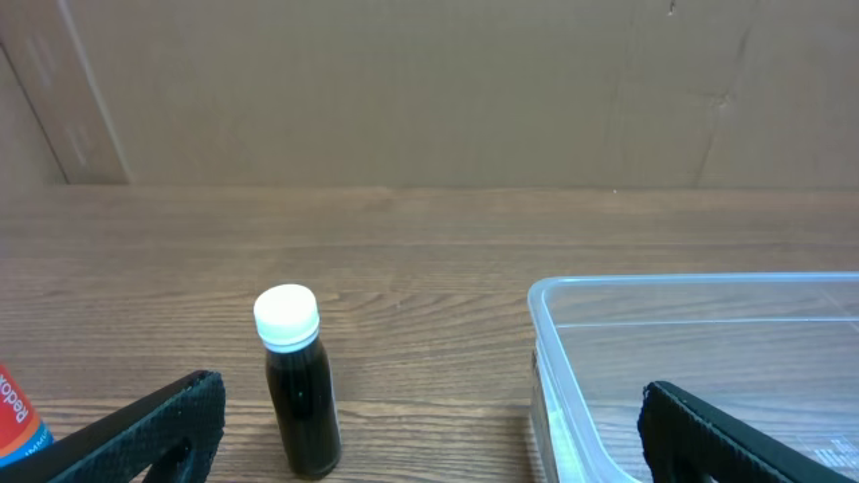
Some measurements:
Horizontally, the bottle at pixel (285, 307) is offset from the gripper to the left.
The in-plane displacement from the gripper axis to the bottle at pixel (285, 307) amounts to 3 inches left and 2 inches down.
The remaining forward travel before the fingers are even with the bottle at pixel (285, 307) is 4 inches.
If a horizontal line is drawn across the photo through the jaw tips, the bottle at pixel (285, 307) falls above it.
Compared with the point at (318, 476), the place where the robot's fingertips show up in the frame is higher.
